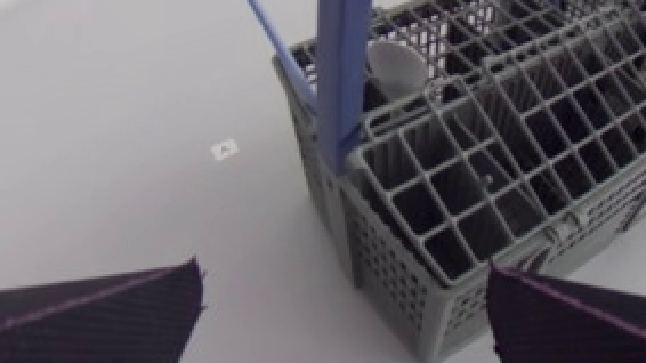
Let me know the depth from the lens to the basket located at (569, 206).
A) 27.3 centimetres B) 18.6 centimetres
B) 18.6 centimetres
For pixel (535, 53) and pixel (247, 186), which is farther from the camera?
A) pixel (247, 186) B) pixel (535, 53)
A) pixel (247, 186)
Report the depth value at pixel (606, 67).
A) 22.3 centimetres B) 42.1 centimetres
A) 22.3 centimetres
